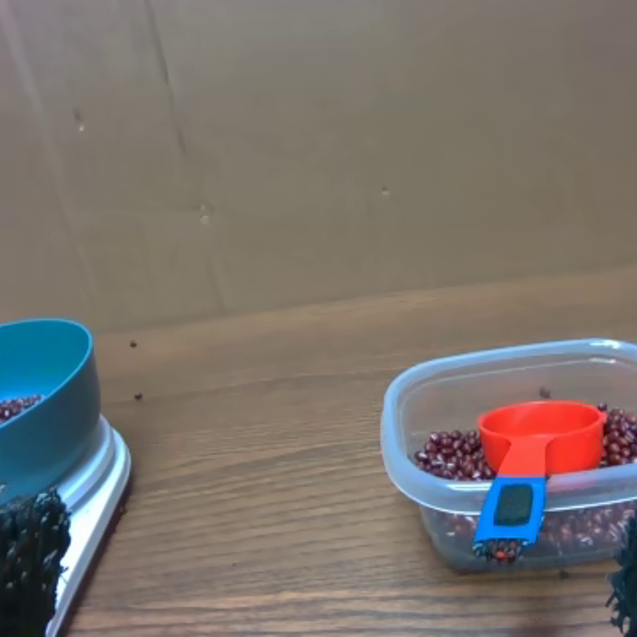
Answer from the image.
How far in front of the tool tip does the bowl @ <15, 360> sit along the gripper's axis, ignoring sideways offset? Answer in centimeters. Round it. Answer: 30 cm ahead.
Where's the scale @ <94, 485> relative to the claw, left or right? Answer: Left, no doubt.
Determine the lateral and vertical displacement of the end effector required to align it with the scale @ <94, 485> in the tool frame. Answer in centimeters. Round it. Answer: To line the gripper up with the scale @ <94, 485> in its own frame, it should move 16 cm left and 18 cm down.
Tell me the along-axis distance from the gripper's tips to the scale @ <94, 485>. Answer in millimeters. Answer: Around 210 mm to go.
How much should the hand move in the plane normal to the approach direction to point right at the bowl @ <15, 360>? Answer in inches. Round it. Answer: The sideways and vertical offset from the gripper's axis to the bowl @ <15, 360> is 10 in left and 5 in down.
